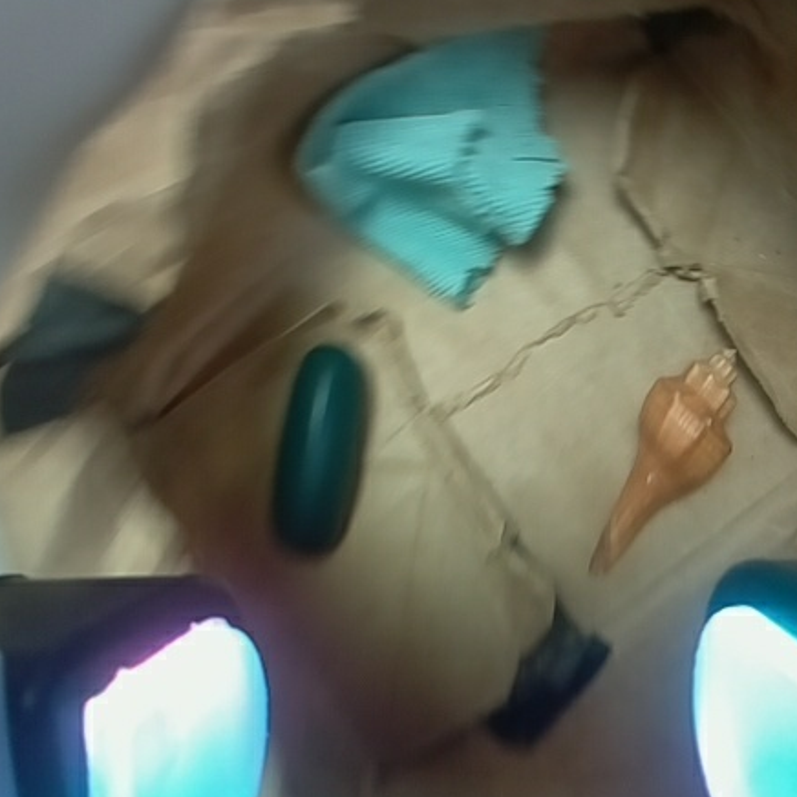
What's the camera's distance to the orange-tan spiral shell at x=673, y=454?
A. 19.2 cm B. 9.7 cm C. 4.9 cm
A
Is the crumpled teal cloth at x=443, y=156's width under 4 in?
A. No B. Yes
B
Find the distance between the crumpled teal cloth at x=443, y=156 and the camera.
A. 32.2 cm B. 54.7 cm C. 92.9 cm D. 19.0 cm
D
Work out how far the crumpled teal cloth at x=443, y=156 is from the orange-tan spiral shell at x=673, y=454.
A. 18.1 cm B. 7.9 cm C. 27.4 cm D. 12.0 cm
D
